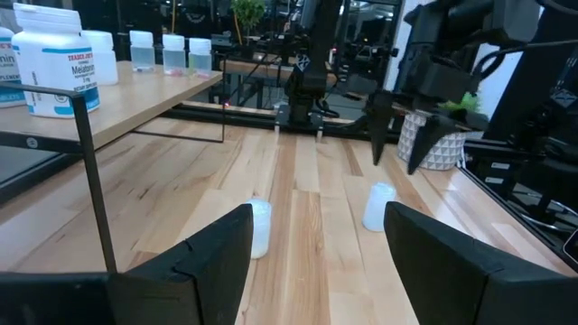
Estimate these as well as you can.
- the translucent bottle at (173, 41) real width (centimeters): 3.2
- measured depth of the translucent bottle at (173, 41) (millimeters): 432
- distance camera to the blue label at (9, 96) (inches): 9.7
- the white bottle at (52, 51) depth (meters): 0.224
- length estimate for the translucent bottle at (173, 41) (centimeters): 5.9
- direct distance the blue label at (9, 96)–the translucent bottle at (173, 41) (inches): 9.2
